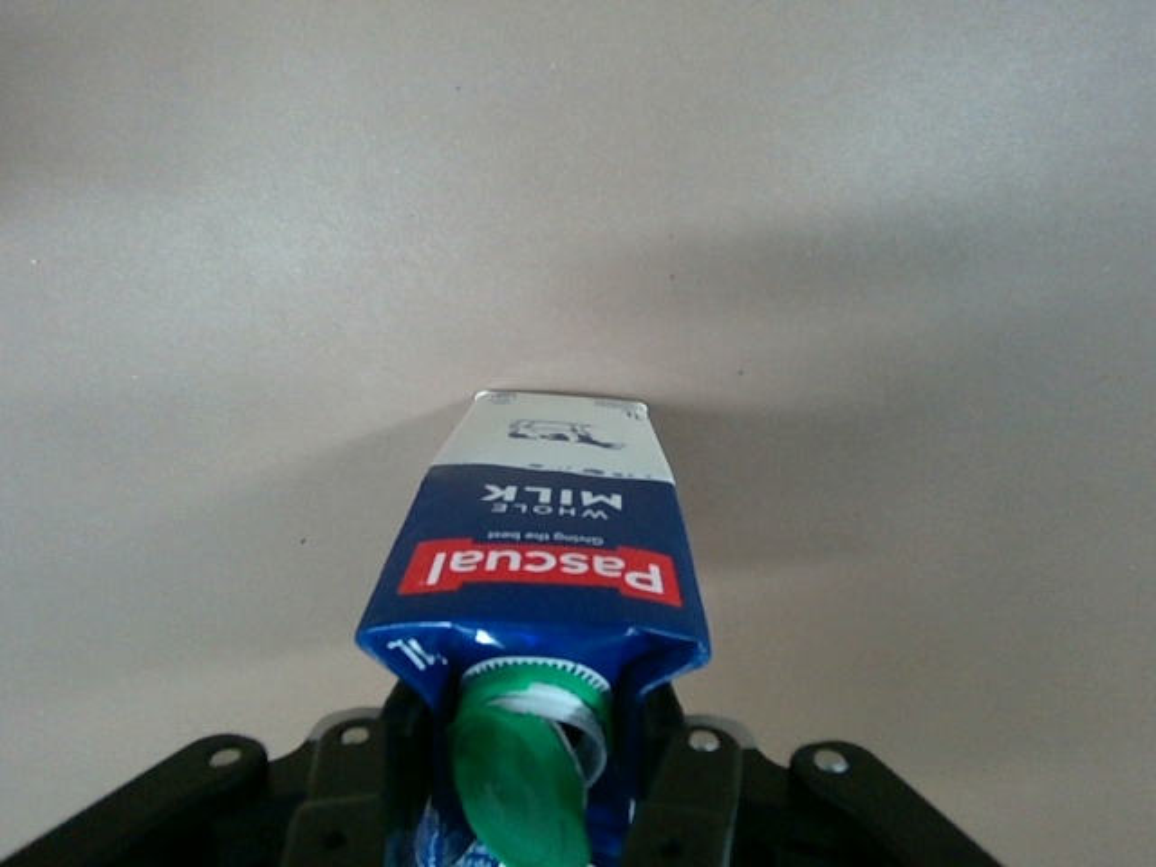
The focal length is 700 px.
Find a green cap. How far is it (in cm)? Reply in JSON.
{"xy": [519, 781], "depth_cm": 12.2}
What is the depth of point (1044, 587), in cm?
34.1
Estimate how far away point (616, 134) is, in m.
0.284
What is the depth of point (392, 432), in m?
0.315
